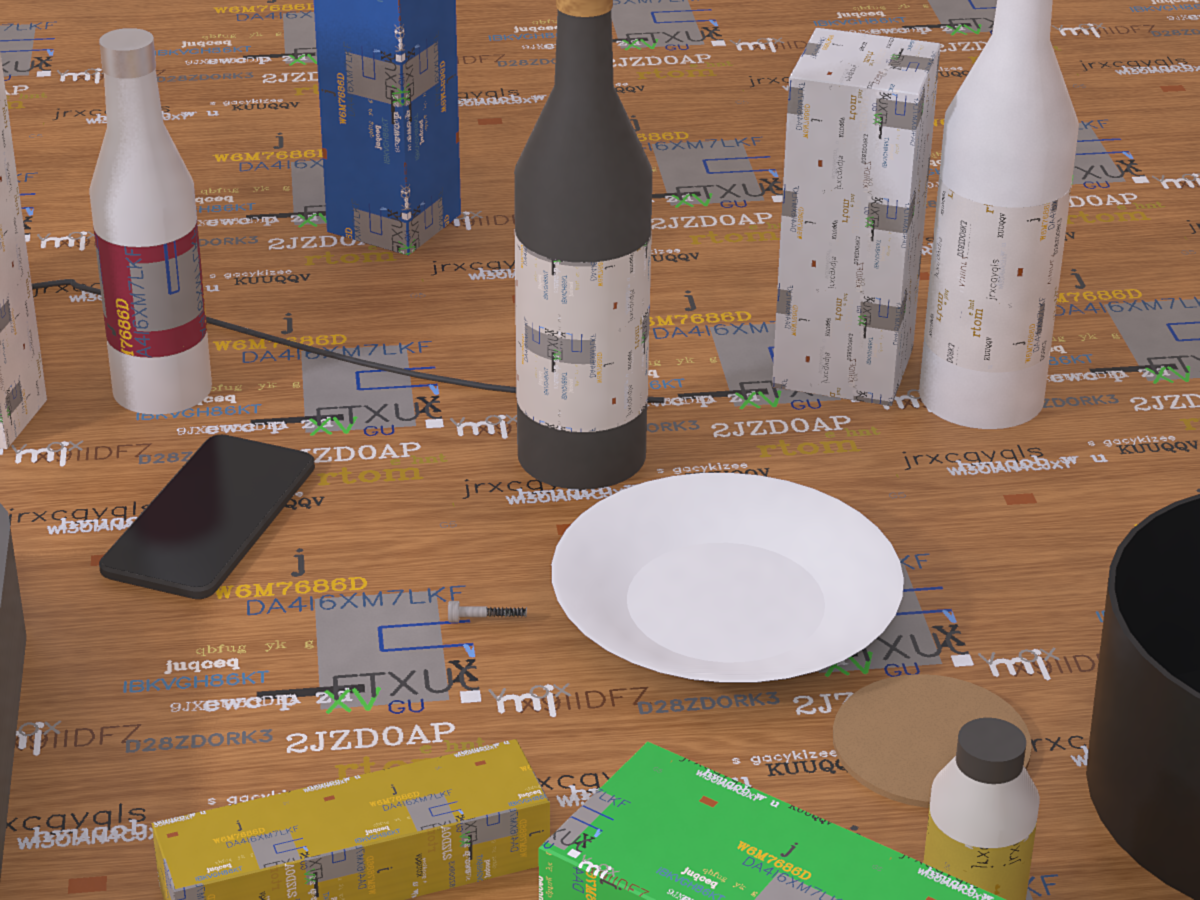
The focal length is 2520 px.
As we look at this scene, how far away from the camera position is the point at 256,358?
1.569 meters

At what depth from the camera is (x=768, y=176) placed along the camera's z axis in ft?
5.837

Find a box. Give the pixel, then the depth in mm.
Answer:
(364, 834), 1149 mm

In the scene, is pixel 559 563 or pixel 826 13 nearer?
pixel 559 563

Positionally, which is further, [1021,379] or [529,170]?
[1021,379]

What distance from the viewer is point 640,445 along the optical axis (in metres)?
1.461

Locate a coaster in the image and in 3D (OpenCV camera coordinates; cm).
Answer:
(911, 731), at (15.7, 14.2, 126.9)

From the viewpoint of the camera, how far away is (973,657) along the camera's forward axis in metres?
1.326

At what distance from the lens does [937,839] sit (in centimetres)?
112.8

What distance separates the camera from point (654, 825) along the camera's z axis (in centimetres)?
78.5

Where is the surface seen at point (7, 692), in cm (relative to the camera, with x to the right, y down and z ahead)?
(-29.3, 12.0, 124.4)

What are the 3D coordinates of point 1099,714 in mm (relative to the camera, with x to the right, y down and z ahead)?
(240, 127, 1208)

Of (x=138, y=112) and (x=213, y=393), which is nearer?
(x=138, y=112)

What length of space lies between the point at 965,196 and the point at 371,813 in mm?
520

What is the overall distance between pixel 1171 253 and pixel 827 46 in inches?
13.94

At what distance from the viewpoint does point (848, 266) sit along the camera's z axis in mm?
1485

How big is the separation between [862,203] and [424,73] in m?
0.331

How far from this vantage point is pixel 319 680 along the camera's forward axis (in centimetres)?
130.5

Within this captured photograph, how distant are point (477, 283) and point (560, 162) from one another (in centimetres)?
31.1
